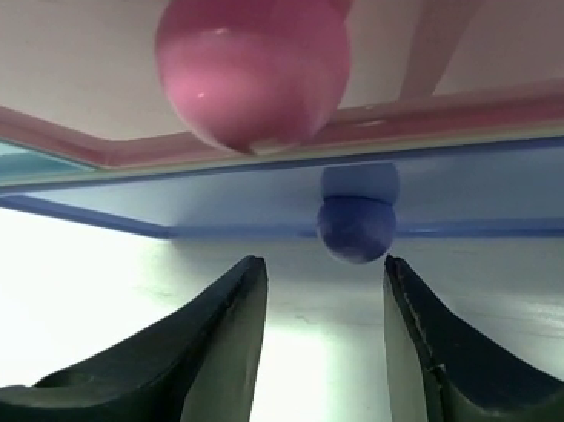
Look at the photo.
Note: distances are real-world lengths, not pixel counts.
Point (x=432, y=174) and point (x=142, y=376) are 7.0 cm apart.
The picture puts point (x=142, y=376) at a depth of 8.0 cm.
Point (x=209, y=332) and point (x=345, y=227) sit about 5.4 cm from each other.
